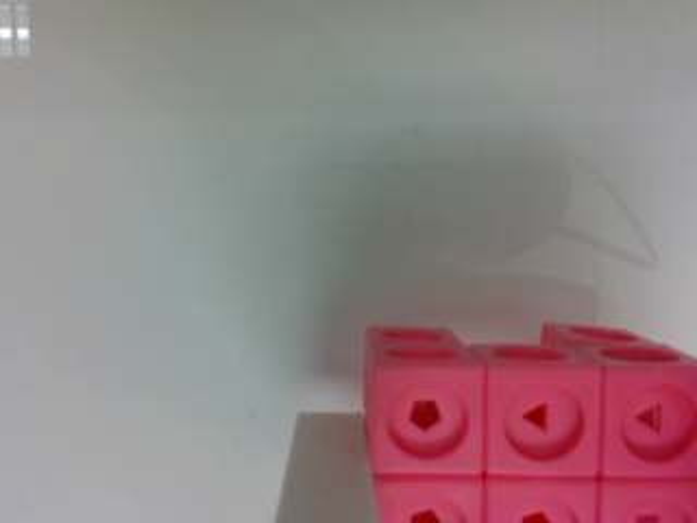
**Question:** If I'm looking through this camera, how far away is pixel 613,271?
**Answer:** 6.5 inches

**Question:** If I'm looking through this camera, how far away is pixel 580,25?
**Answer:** 6.3 inches

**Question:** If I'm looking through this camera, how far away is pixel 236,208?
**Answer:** 6.3 inches

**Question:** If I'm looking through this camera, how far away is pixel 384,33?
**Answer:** 6.2 inches

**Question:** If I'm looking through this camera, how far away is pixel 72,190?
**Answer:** 6.2 inches

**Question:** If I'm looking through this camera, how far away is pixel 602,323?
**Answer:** 6.6 inches

